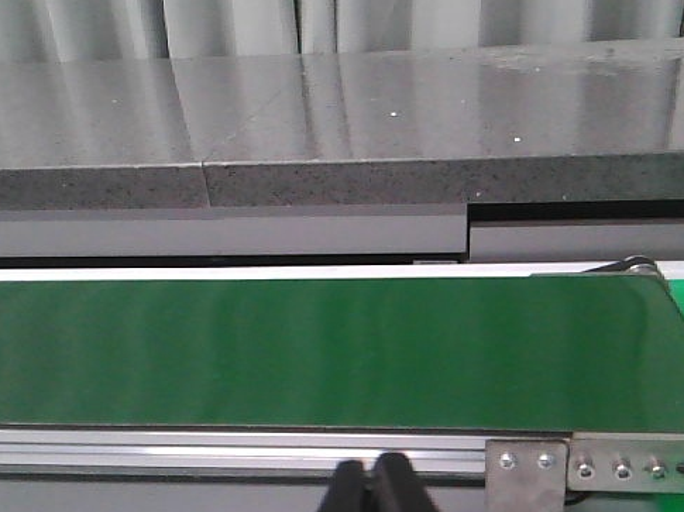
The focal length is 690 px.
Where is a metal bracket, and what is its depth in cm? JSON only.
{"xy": [526, 470], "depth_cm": 29.7}
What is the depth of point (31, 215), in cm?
63.0
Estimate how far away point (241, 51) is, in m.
1.193
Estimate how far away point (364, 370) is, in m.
0.343
